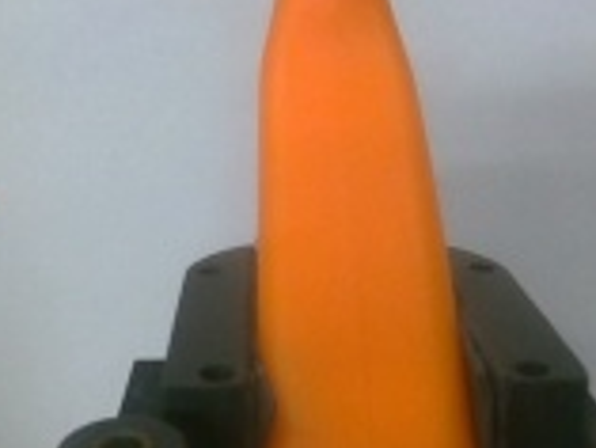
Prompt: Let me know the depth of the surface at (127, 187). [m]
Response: The depth is 0.218 meters.

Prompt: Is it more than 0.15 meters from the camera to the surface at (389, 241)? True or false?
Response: False

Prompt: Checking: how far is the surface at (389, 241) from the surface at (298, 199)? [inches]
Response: It comes to 0.5 inches.

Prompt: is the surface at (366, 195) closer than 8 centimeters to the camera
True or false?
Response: False

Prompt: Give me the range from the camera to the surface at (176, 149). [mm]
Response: Somewhere near 220 millimeters.

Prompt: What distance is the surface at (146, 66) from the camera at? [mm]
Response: It's 248 millimeters away.

